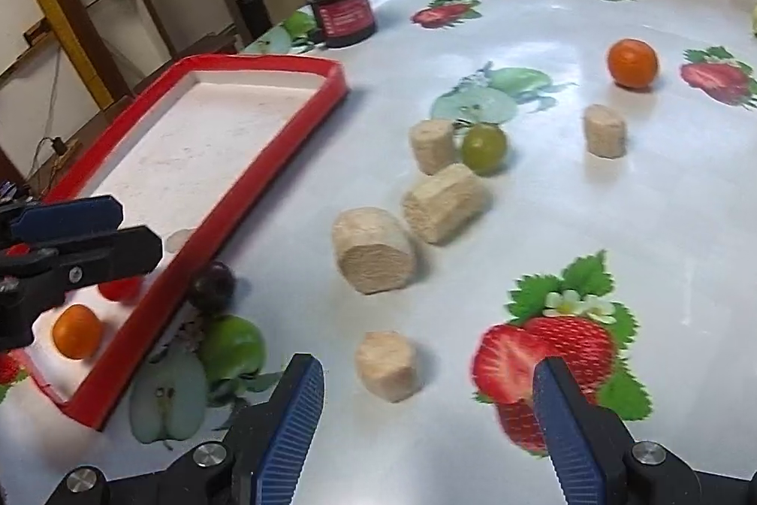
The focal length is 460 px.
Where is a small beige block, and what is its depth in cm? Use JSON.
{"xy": [385, 360], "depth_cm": 17.6}
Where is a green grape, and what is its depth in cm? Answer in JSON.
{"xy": [481, 149], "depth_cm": 24.6}
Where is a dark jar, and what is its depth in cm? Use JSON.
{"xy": [339, 1], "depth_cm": 38.1}
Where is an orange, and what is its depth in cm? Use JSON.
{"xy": [631, 61], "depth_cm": 26.4}
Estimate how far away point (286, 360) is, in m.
0.21
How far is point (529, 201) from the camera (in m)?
0.24
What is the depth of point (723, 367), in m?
0.16
